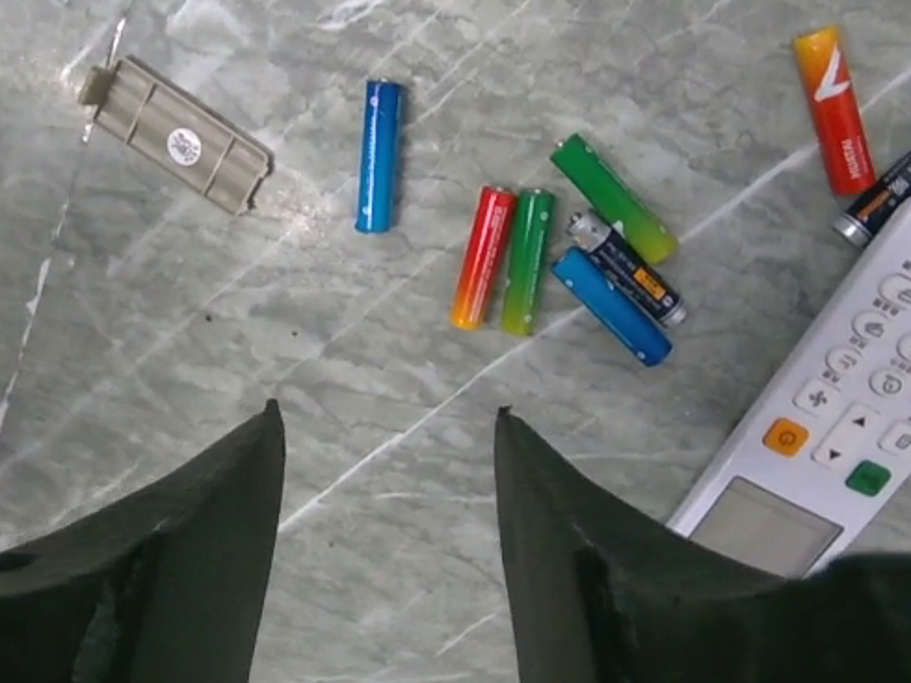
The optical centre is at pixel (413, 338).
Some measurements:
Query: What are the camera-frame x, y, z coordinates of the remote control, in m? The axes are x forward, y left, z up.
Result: (0.193, -0.128, -0.006)
